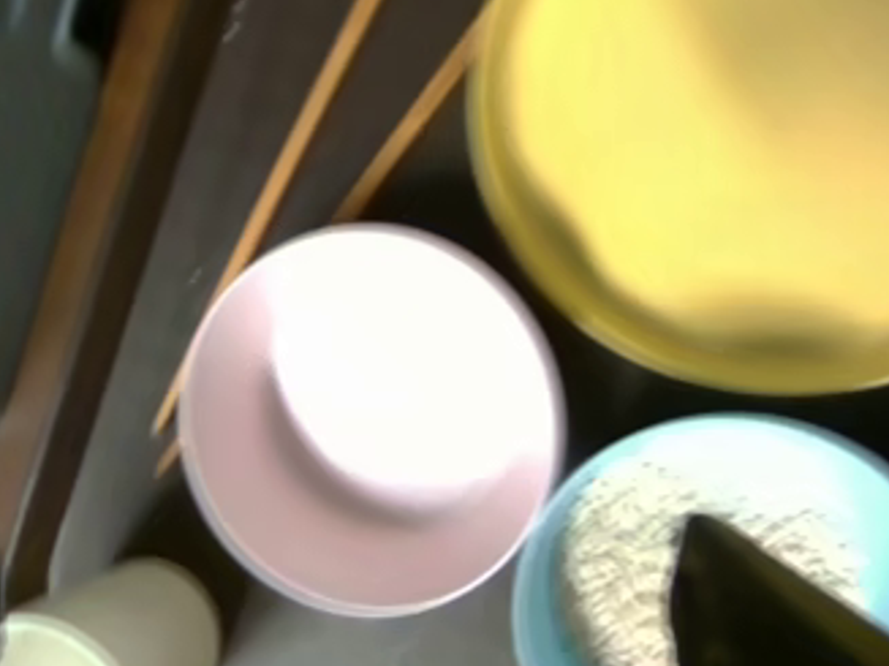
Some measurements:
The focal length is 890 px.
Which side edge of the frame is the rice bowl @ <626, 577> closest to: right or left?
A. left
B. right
B
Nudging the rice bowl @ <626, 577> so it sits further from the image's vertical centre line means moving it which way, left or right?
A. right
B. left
A
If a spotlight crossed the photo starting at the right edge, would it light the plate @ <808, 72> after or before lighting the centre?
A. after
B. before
B
